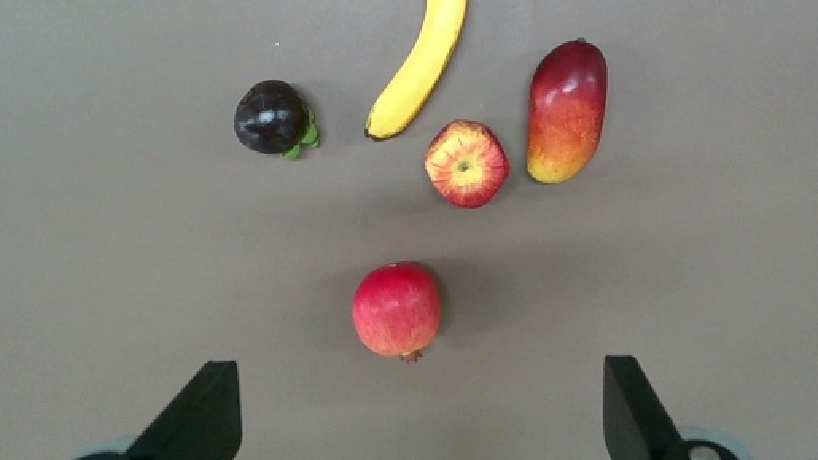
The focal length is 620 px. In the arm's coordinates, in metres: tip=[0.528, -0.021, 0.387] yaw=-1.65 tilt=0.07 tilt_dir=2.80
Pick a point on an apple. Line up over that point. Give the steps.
Apple: at (467, 164)
Where the gripper would land: (459, 151)
Gap right in the picture ≈ 0.006 m
Gap up in the picture ≈ -0.011 m
Picture right, in the arm's axes = (cos(yaw), sin(yaw)) = (cos(-1.65), sin(-1.65)) = (-0.079, -0.997)
Picture up, in the arm's axes = (-sin(yaw), cos(yaw)) = (0.997, -0.079)
Move = gap right * picture right + gap up * picture up = 0.006 * (-0.079, -0.997) + (-0.011) * (0.997, -0.079) = (-0.011, -0.005) m
Goal = tip + move = (0.528, -0.021) + (-0.011, -0.005) = (0.517, -0.026) m
Distance to move = sqrt((-0.011)^2 + (-0.005)^2) = 0.012 m
Lined up already (within 0.02 m)? 0.012 < 0.02, so yes
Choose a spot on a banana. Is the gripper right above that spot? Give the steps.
Banana: at (425, 29)
Where the gripper would land: (459, 151)
Gap right in the picture ≈ -0.027 m
Gap up in the picture ≈ 0.097 m
Picture right, in the arm's axes = (cos(yaw), sin(yaw)) = (cos(-1.65), sin(-1.65)) = (-0.079, -0.997)
Picture up, in the arm's axes = (-sin(yaw), cos(yaw)) = (0.997, -0.079)
Move = gap right * picture right + gap up * picture up = -0.027 * (-0.079, -0.997) + 0.097 * (0.997, -0.079) = (0.099, 0.019) m
Goal = tip + move = (0.528, -0.021) + (0.099, 0.019) = (0.627, -0.002) m
Distance to move = sqrt(0.099^2 + 0.019^2) = 0.101 m
Lined up (within 0.02 m)? 0.101 >= 0.02, so no
